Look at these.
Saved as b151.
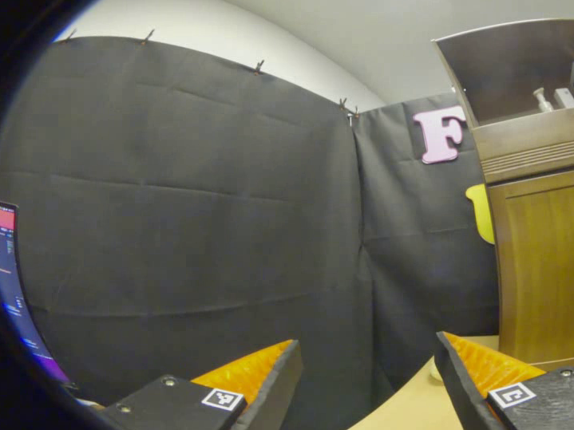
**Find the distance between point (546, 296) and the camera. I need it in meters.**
0.230 m

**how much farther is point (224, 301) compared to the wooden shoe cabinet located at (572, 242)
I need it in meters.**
0.495 m

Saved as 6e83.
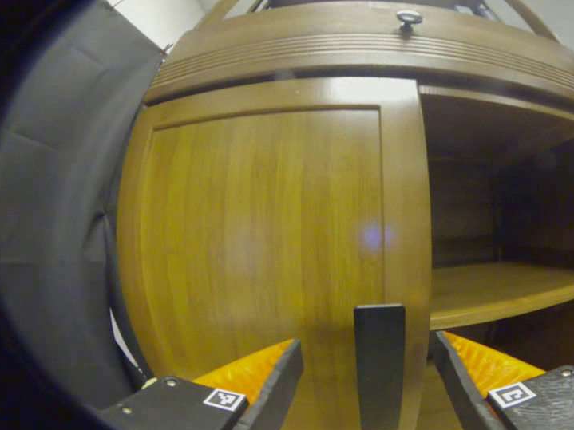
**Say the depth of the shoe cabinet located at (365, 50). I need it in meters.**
0.183 m

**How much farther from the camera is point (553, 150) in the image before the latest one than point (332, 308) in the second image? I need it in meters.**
0.060 m

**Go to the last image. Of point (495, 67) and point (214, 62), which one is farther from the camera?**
point (214, 62)

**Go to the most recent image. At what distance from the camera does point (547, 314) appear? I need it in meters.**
0.229 m

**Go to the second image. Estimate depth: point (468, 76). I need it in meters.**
0.160 m

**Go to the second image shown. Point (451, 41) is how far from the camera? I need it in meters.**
0.166 m

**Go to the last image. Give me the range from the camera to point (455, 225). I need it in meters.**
0.456 m

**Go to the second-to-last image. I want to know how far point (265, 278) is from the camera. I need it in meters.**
0.792 m

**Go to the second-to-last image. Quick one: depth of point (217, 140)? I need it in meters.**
0.767 m

